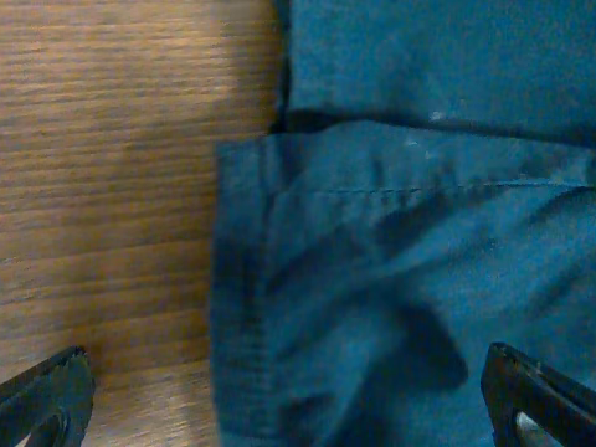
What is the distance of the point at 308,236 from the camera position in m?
0.114

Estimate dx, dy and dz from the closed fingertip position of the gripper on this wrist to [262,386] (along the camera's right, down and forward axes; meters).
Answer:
(-0.007, 0.010, 0.014)

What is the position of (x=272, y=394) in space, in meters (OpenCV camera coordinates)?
(-0.007, 0.047, 0.110)

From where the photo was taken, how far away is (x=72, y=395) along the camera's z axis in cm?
8.5

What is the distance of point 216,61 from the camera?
111 millimetres

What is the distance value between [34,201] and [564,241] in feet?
0.520

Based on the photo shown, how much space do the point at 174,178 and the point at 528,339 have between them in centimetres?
12.1

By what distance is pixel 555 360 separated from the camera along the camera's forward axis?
133 millimetres

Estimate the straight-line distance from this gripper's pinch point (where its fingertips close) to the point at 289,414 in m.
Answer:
0.024

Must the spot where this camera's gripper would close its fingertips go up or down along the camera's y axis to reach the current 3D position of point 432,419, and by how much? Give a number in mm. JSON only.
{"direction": "down", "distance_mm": 25}

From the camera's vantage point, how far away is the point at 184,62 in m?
0.109

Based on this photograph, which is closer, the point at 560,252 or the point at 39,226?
the point at 39,226

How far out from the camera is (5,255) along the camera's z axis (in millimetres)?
96

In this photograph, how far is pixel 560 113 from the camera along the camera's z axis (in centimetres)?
14.1

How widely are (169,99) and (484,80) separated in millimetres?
101

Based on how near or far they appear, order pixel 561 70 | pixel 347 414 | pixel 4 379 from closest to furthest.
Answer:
pixel 4 379 < pixel 347 414 < pixel 561 70

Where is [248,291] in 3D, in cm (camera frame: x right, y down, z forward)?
(-1.3, 1.8, 11.0)

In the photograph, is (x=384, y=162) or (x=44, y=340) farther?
(x=384, y=162)

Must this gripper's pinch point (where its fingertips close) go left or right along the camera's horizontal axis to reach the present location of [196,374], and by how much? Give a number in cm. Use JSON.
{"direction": "left", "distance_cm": 2.4}

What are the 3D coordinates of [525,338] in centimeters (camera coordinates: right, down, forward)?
(7.4, 3.7, 13.1)

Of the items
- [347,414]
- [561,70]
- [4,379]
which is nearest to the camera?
[4,379]

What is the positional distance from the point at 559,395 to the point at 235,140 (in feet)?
0.301

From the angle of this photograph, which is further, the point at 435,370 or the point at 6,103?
the point at 435,370

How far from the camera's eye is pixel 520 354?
85 mm

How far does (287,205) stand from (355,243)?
0.023 meters

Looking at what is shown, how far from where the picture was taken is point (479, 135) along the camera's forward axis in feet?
0.429

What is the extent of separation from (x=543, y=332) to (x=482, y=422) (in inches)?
1.43
